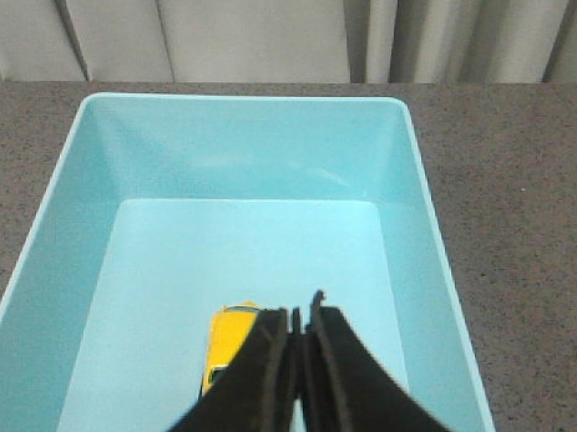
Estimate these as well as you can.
So how far away from us is the surface at <147, 278> in this picture (centimetres)?
Answer: 45.8
I'd like to know which is nearer the camera: the surface at <157, 115> or the surface at <38, 138>.
Answer: surface at <157, 115>
depth from camera for the surface at <514, 84>
Give it in centimetres.
Answer: 66.5
